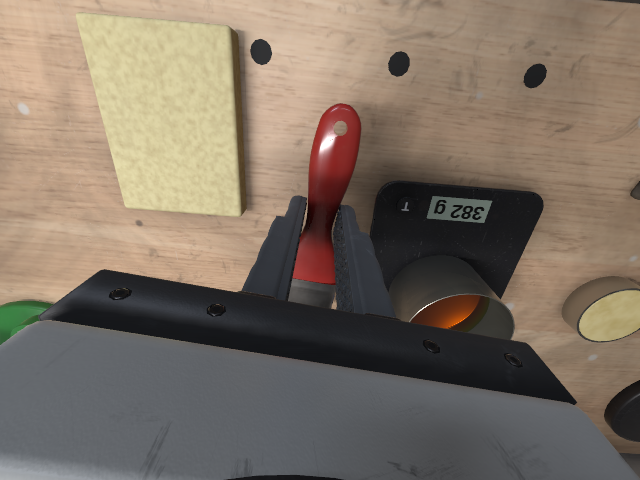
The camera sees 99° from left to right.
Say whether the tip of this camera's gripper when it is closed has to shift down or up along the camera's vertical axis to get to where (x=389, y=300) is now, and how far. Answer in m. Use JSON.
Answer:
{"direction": "down", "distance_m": 0.043}

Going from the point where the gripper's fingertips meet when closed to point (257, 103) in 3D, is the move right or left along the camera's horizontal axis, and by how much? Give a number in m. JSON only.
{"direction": "left", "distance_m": 0.059}

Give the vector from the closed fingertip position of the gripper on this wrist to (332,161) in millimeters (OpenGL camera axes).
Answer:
(8, 32, 31)

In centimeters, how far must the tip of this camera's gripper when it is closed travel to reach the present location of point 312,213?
1.4

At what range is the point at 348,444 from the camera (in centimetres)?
4.8

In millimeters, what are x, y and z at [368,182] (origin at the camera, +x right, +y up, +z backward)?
(51, 60, -285)

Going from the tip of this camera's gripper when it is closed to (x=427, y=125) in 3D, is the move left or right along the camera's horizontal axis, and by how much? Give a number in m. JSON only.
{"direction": "right", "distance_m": 0.102}

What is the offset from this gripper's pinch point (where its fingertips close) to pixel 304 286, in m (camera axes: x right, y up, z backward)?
(-0.013, -0.057, -0.013)

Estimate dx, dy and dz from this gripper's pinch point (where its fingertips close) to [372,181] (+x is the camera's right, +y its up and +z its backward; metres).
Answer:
(0.054, 0.042, -0.077)

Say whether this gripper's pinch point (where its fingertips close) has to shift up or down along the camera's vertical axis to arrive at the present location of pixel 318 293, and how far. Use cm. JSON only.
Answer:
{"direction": "down", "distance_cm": 6.3}

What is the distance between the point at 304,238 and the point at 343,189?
47 mm

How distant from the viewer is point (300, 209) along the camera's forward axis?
0.176 metres

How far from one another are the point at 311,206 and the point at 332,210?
15 mm

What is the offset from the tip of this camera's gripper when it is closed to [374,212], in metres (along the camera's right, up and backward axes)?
(0.056, 0.009, -0.073)

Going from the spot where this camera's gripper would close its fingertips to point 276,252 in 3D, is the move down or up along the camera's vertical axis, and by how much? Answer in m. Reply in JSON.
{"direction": "down", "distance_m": 0.024}

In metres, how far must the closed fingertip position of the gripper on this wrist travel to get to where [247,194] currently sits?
0.120

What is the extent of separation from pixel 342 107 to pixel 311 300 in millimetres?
146

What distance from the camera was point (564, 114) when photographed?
252 millimetres

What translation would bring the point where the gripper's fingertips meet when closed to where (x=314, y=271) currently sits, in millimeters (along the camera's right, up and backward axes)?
(-5, -44, -8)

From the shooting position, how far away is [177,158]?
254mm
